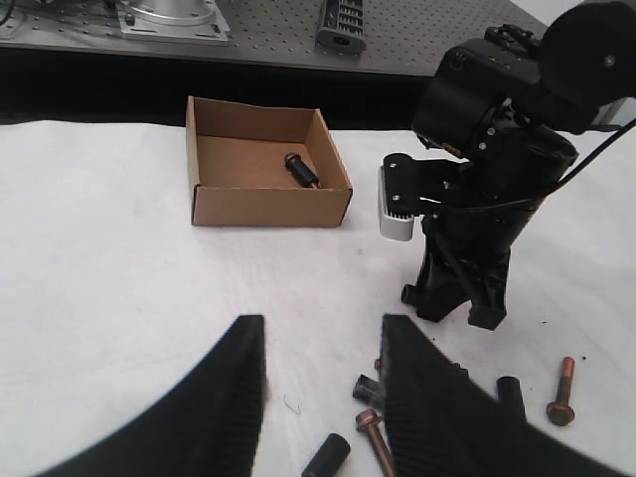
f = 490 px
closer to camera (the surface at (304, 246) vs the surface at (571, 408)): The surface at (571, 408).
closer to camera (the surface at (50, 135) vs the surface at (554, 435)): The surface at (554, 435).
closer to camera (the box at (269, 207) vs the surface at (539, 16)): The box at (269, 207).
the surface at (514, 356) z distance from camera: 43.6 centimeters.
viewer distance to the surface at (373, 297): 44.7 centimeters.
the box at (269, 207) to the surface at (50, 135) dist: 24.2 centimeters.
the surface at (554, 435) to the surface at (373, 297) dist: 17.6 centimeters.
